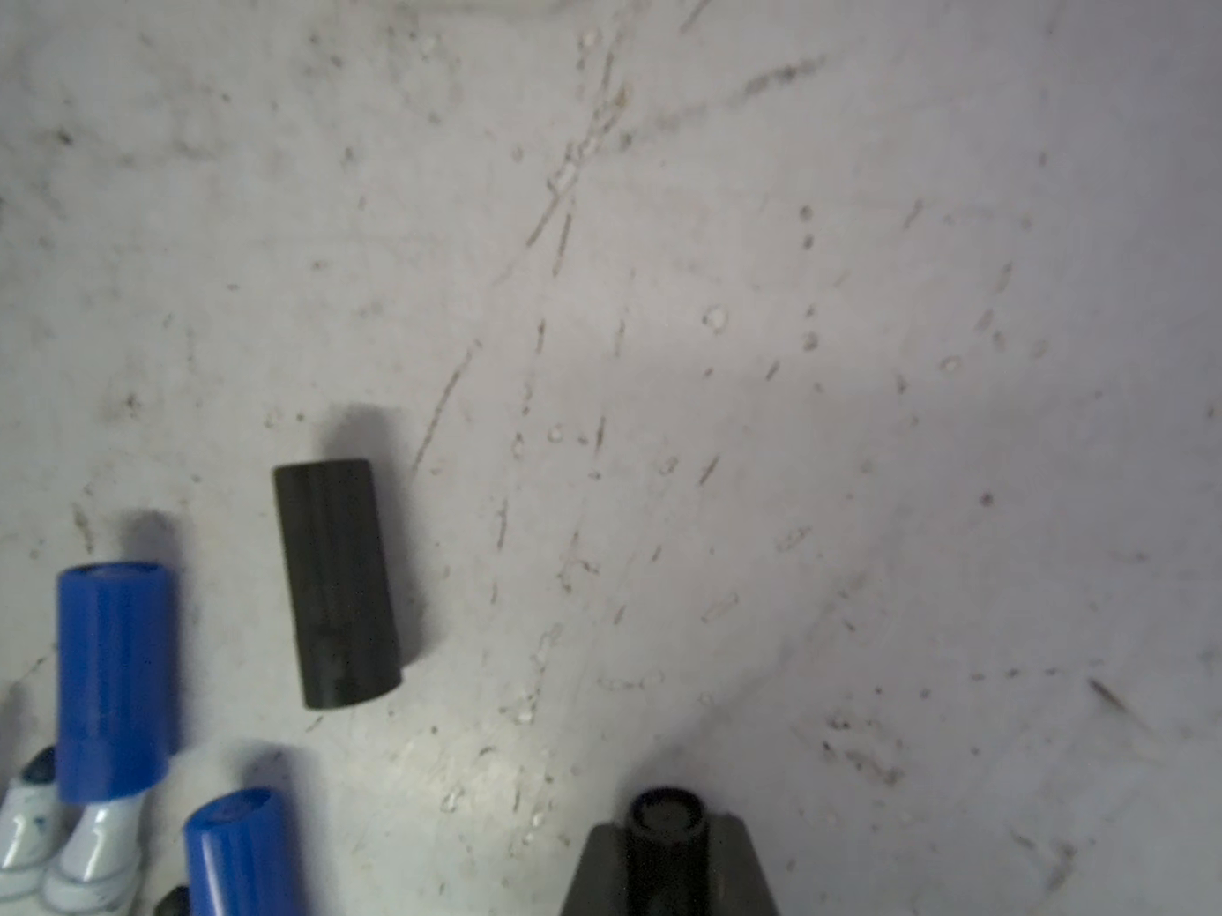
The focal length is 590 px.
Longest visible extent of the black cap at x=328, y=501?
I'd say 3.3 cm.
